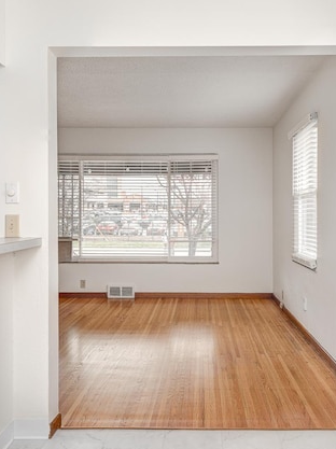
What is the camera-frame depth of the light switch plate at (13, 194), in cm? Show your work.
Edges: (12, 182), (12, 204)
Physical size across the view ≈ 11.5 cm
Size in the image = 204 − 182 = 22 px
Focal length ≈ 390 px
Depth = focal length × physical size / size in the image = 390 × 11.5 / 22 = 203.9 cm
